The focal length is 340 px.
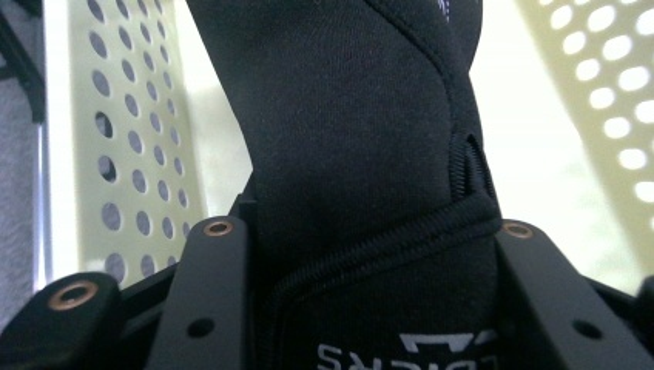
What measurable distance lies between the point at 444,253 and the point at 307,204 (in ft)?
0.10

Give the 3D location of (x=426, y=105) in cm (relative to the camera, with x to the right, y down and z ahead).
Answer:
(2.0, -1.6, 6.8)

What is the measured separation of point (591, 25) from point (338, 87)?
0.510 feet

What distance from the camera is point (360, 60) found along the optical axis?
0.07 m

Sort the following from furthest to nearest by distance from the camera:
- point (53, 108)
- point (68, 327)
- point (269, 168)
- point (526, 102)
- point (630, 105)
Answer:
point (526, 102), point (630, 105), point (53, 108), point (269, 168), point (68, 327)

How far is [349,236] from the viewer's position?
0.07 metres

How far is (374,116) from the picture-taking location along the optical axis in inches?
2.63

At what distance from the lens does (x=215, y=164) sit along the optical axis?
7.18 inches

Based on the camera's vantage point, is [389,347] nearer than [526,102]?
Yes

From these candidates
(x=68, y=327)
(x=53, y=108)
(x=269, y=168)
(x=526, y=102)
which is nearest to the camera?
(x=68, y=327)

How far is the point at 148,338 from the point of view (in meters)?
0.07

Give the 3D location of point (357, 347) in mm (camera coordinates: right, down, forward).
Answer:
(6, 33, 67)

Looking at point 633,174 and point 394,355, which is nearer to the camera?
point 394,355

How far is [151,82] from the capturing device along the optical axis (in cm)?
15.9

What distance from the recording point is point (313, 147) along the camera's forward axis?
0.226 feet

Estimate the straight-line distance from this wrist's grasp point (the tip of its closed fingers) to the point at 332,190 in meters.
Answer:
0.04

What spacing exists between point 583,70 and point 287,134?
0.17m

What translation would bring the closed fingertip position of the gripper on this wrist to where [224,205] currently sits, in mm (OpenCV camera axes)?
(-64, 9, 66)

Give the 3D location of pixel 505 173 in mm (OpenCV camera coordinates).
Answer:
(87, -6, 163)

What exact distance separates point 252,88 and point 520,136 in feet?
0.48

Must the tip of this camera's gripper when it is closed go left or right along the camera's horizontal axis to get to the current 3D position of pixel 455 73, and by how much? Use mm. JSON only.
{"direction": "right", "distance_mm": 17}

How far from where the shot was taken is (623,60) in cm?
14.2

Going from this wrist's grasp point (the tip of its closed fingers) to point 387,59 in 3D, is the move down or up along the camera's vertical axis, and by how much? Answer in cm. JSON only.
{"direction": "up", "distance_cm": 2.7}

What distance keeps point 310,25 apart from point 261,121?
0.074 ft

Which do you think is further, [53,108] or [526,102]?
[526,102]

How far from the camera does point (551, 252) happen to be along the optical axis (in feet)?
0.23

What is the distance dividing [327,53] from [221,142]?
13.0 centimetres
